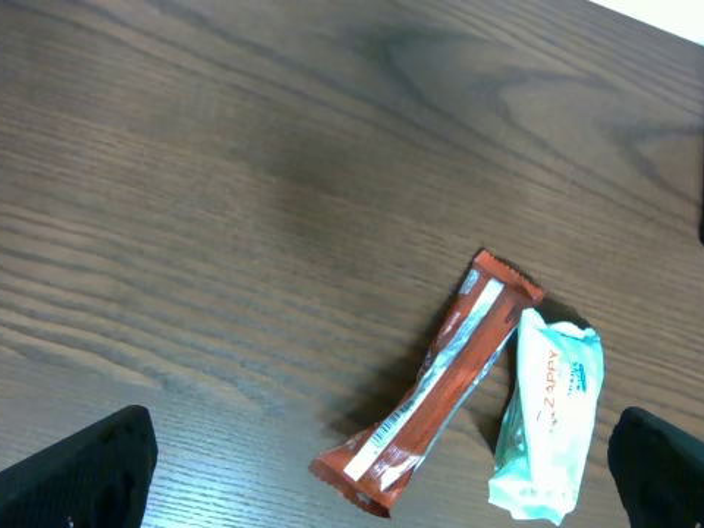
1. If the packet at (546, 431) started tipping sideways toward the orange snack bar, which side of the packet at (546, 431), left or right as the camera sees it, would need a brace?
Left
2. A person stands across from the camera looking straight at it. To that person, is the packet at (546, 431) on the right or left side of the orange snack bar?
Left
